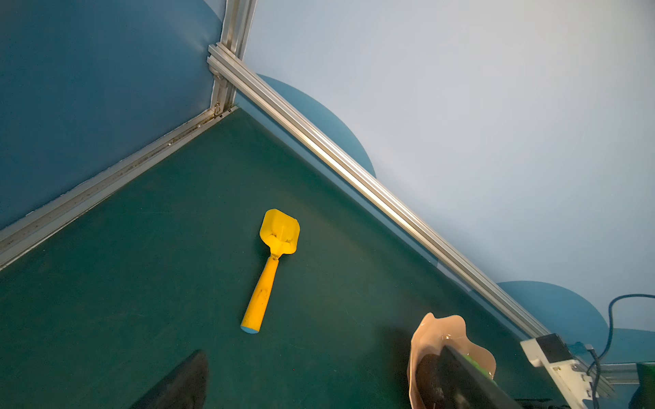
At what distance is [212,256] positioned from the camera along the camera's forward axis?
0.324m

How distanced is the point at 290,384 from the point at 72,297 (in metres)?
0.263

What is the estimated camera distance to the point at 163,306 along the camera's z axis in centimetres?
27.3

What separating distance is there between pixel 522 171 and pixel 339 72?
36.7 centimetres

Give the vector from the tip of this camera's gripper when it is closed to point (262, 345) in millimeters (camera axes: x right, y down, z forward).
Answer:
(-83, 117, 211)

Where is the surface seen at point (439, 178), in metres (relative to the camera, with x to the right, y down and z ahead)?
(0.235, -0.063, 0.467)

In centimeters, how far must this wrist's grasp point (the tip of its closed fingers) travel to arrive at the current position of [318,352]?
28.3

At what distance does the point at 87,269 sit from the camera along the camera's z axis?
0.255 meters

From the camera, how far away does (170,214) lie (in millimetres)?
322

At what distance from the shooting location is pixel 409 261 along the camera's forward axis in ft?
1.738

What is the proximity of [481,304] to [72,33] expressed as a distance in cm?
84.4

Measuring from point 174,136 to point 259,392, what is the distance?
41.2 centimetres

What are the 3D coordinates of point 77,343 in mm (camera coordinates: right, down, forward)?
(-247, 123, 227)

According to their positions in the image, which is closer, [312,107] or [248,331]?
[248,331]

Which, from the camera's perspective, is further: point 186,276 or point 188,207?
point 188,207

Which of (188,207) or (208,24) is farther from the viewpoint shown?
(208,24)

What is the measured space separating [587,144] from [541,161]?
55 millimetres

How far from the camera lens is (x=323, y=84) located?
431mm

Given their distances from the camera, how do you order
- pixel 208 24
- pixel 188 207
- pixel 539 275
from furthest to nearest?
pixel 539 275, pixel 208 24, pixel 188 207

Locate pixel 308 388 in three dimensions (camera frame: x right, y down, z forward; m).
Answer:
(-0.022, 0.225, 0.311)

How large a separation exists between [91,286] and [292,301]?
0.237 metres

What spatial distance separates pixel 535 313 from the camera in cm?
59.0

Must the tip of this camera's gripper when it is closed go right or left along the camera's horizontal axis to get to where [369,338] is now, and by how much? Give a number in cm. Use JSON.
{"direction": "right", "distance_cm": 7.6}

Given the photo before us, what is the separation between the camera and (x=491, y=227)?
49.1cm

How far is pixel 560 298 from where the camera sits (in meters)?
0.537

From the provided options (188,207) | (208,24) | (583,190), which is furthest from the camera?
(583,190)

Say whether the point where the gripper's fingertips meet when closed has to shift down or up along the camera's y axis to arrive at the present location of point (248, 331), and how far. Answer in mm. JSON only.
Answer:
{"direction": "down", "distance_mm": 96}
